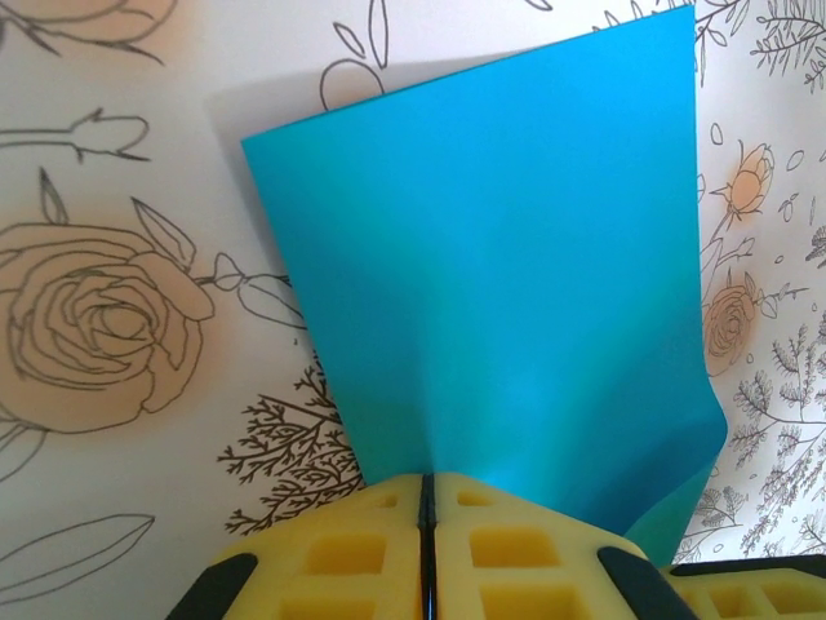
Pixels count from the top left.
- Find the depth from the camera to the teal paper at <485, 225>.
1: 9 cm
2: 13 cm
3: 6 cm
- 1
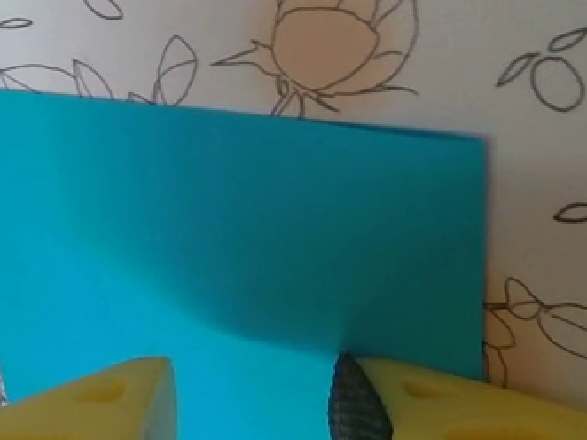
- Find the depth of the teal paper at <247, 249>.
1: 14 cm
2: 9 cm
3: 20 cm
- 2
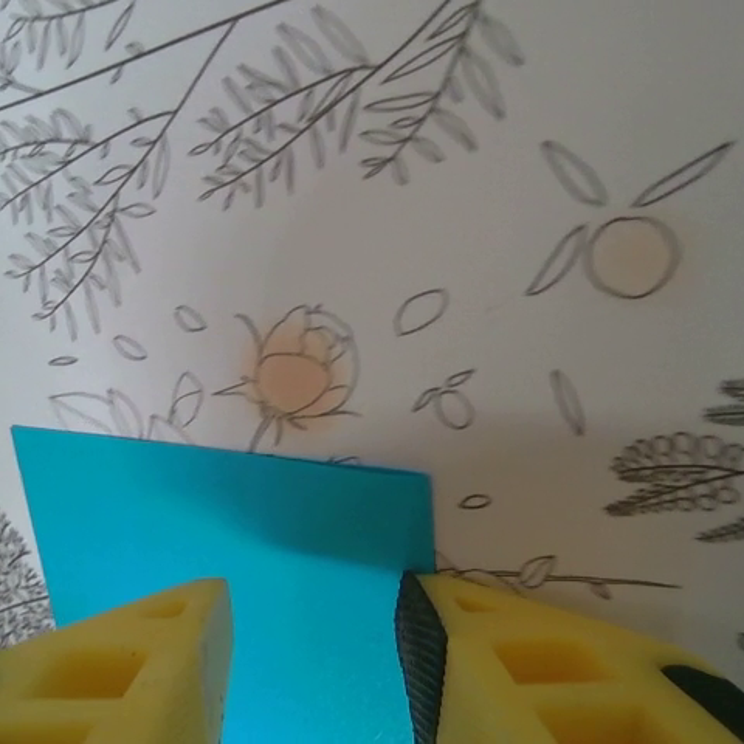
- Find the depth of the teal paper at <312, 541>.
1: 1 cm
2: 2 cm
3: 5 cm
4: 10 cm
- 4
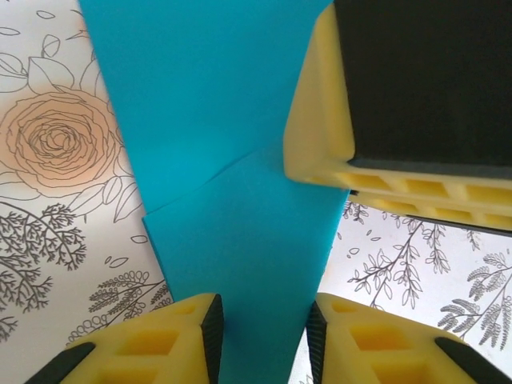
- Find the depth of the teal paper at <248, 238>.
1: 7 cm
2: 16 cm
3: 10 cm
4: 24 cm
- 3
